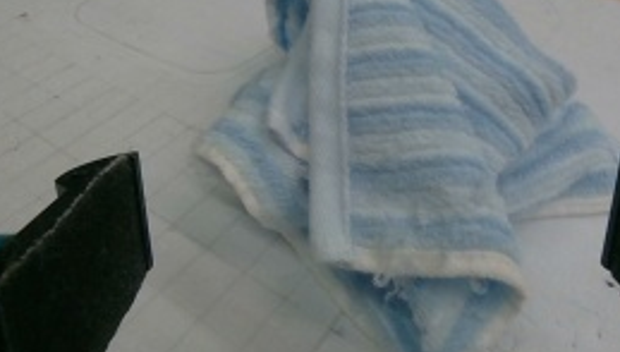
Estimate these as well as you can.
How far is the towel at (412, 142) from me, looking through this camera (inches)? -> 6.2 inches
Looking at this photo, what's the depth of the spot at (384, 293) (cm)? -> 16.6 centimetres
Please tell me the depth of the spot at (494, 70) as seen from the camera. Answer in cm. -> 17.6 centimetres
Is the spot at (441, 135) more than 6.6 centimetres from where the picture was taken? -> yes
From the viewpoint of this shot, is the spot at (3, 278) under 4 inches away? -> yes
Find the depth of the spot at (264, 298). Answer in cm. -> 19.0 centimetres
